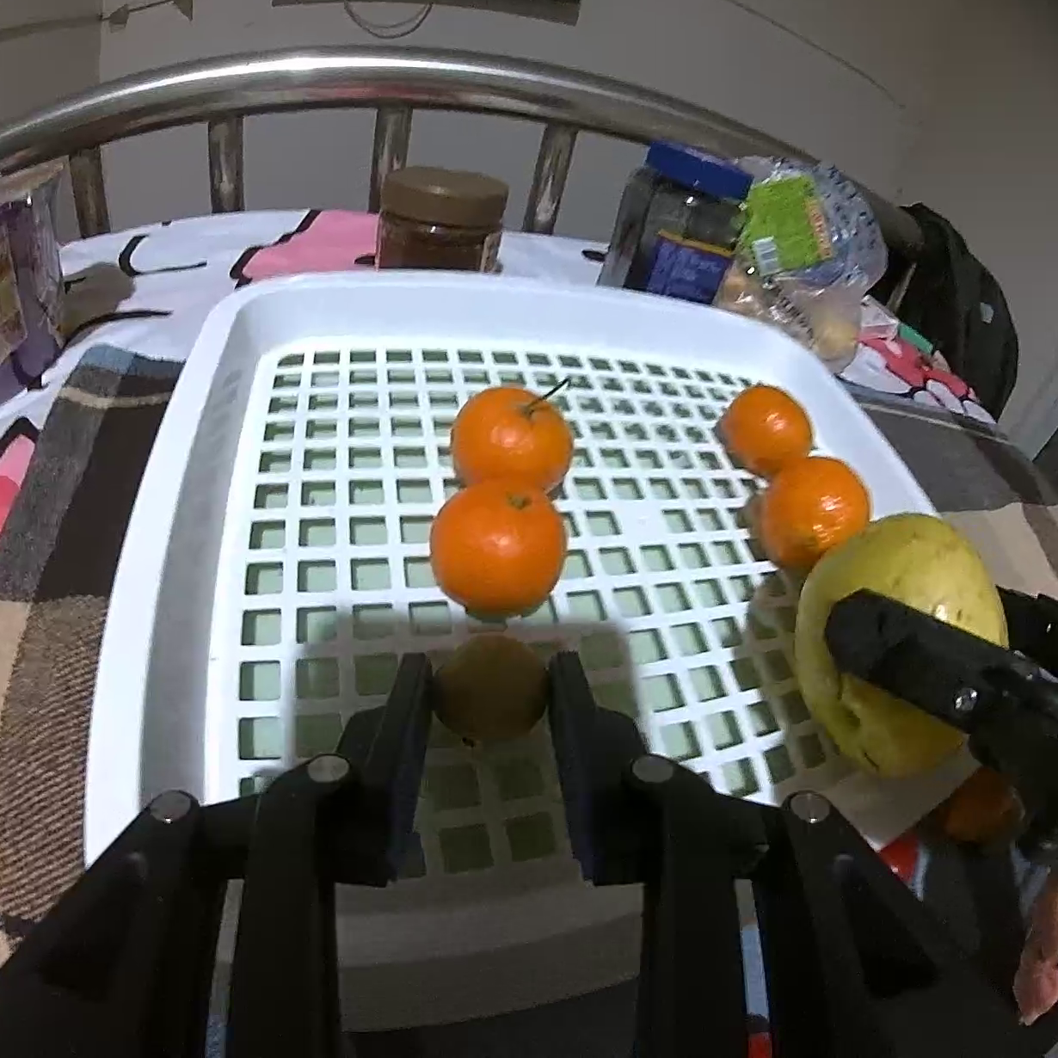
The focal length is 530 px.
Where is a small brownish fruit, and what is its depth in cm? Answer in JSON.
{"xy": [492, 687], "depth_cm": 10.8}
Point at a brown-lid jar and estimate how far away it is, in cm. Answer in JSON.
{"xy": [443, 220], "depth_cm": 24.2}
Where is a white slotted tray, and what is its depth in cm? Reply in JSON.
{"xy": [195, 421], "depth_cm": 14.5}
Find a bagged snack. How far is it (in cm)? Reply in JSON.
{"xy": [809, 249], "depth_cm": 27.3}
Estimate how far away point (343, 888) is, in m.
0.10
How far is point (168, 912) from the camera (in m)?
0.04
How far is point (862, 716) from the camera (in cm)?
10.4
